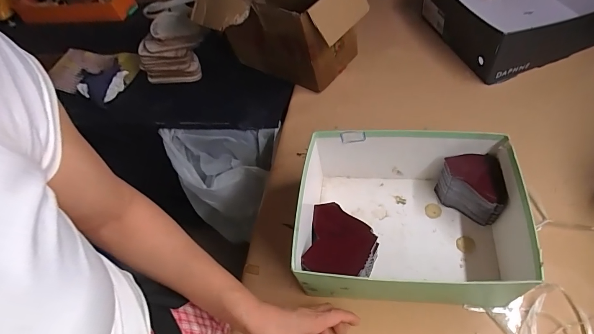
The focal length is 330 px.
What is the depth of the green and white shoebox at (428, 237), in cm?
49.1
